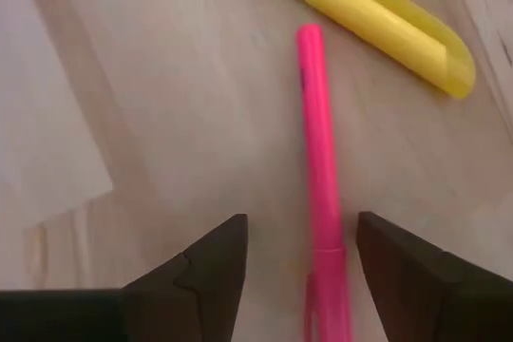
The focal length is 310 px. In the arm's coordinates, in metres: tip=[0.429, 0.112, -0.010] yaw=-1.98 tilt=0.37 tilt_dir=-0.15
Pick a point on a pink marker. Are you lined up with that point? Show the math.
Pink marker: at (327, 300)
Spot straight below the gripper: (306, 225)
Offset right in the image ≈ 0.007 m
Offset up in the image ≈ -0.023 m
Image right, in the arm's axes = (cos(yaw), sin(yaw)) = (cos(-1.98), sin(-1.98)) = (-0.398, -0.917)
Image up, in the arm's axes = (-sin(yaw), cos(yaw)) = (0.917, -0.398)
Move = offset right × image right + offset up × image up = 0.007 × (-0.398, -0.917) + (-0.023) × (0.917, -0.398) = (-0.024, 0.003) m
Goal = tip + move = (0.429, 0.112) + (-0.024, 0.003) = (0.405, 0.115) m
Length of the move = √((-0.024)² + 0.003²) = 0.024 m
Lined up (within 0.02 m)? 0.024 ≥ 0.02, so no
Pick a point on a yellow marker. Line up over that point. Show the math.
Yellow marker: at (389, 23)
Spot straight below the gripper: (306, 225)
Offset right in the image ≈ 0.026 m
Offset up in the image ≈ 0.067 m
Image right, in the arm's axes = (cos(yaw), sin(yaw)) = (cos(-1.98), sin(-1.98)) = (-0.398, -0.917)
Image up, in the arm's axes = (-sin(yaw), cos(yaw)) = (0.917, -0.398)
Move = offset right × image right + offset up × image up = 0.026 × (-0.398, -0.917) + 0.067 × (0.917, -0.398) = (0.051, -0.051) m
Goal = tip + move = (0.429, 0.112) + (0.051, -0.051) = (0.480, 0.061) m
Length of the move = √(0.051² + (-0.051)²) = 0.072 m
Already lined up (within 0.02 m)? 0.072 ≥ 0.02, so no
